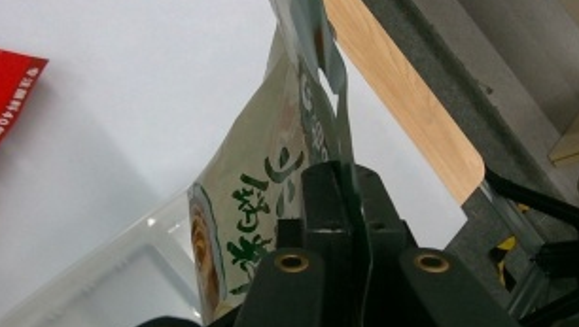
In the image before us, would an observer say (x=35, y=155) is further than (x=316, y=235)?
Yes

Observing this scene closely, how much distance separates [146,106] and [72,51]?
69 millimetres

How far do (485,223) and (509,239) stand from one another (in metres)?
0.102

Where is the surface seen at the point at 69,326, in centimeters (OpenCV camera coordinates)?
(-14.4, 10.7, 27.0)

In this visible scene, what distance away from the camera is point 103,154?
12.19 inches

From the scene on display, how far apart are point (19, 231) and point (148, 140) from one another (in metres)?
0.106

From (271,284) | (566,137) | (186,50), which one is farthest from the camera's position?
(566,137)

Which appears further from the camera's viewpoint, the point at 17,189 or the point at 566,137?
the point at 566,137

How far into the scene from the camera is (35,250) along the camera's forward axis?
27.5 centimetres

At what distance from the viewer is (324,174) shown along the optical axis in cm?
10.3

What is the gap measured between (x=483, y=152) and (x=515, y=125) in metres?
0.202

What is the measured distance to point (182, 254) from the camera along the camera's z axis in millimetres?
309

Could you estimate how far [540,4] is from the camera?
5.485ft

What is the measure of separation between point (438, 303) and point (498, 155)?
1444mm

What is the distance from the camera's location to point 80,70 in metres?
0.322

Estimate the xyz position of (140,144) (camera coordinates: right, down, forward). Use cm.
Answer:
(-11.5, -1.5, 32.2)

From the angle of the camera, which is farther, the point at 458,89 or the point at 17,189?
the point at 458,89

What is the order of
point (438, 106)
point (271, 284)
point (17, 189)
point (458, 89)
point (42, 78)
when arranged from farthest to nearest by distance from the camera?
point (458, 89) > point (438, 106) > point (42, 78) > point (17, 189) > point (271, 284)

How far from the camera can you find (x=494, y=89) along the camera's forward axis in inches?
55.79

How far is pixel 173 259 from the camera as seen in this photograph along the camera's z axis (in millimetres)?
305

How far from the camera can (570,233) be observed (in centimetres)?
135.3

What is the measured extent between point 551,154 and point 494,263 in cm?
49.5

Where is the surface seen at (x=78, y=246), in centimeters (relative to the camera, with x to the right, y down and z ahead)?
(-14.5, 5.8, 28.6)
